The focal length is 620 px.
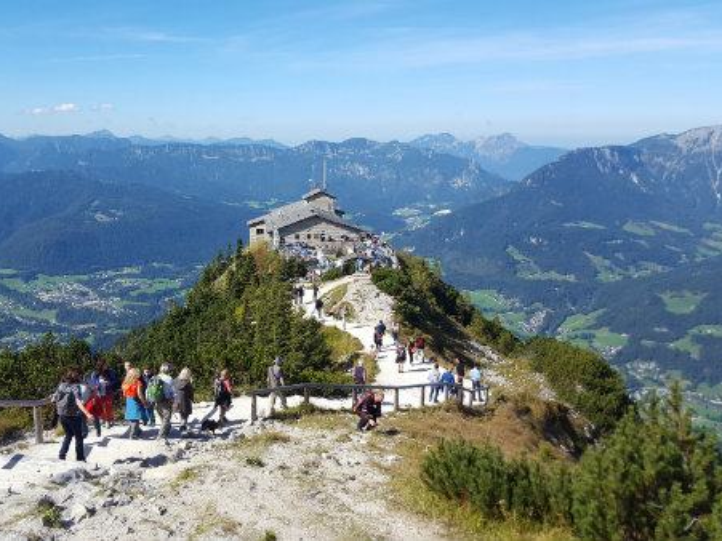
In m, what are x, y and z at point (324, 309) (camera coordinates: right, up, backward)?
(-2.38, -2.52, -39.37)

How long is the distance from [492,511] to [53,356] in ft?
58.2

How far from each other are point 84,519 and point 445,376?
14.6m

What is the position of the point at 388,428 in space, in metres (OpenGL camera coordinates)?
(0.78, -4.64, -18.22)

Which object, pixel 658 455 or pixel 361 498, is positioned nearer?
pixel 658 455

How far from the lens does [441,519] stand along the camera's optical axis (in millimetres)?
10542

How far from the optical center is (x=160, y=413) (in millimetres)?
14516

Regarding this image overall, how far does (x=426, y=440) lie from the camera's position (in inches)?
672

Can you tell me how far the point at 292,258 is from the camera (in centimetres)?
5269

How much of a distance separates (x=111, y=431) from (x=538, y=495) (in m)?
10.5

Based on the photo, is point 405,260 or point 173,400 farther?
point 405,260

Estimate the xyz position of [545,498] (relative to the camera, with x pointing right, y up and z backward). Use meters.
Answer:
(2.93, -3.64, -10.07)

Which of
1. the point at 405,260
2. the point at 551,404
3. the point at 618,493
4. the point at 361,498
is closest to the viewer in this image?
the point at 618,493

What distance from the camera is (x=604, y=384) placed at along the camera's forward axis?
32.5 m

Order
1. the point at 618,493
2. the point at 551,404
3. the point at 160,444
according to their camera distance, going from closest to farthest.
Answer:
1. the point at 618,493
2. the point at 160,444
3. the point at 551,404

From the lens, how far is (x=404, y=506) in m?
11.2

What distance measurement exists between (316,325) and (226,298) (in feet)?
67.7

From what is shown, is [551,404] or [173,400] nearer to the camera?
[173,400]

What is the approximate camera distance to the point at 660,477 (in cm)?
873

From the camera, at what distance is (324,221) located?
6632 centimetres

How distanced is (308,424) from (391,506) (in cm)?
658

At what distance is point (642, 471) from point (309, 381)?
15497 millimetres

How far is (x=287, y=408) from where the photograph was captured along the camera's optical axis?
744 inches
